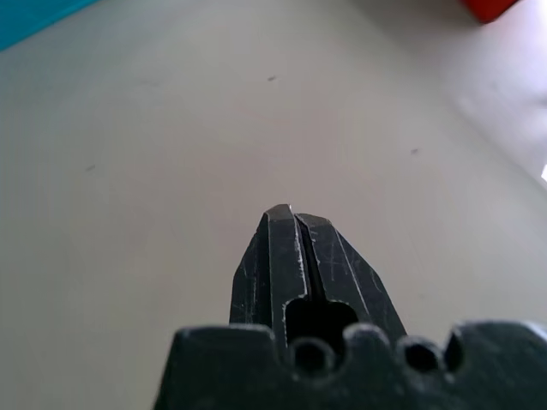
Prompt: Which one is more distant from the lens: the surface at <346, 248> or the surface at <190, 359>?
Response: The surface at <346, 248> is the more distant one.

Prompt: Out of the surface at <263, 258> and the surface at <268, 81>, which one is the farther away?
Response: The surface at <268, 81>, by depth.

Prompt: Estimate how far from the lens the surface at <301, 260> is. A rough figure will do.
Response: Around 0.07 m.

Prompt: Quick check: how far is the surface at <190, 359> from the surface at <263, 258>? A rough figure will do.
Response: Somewhere around 0.03 m.

Prompt: what is distance of the surface at <366, 305> to the camera
A rough figure will do.
Response: Maybe 0.06 m.

Prompt: How far back from the lens is the surface at <243, 333>? A rough figure will do.
Response: It's 0.05 m away.

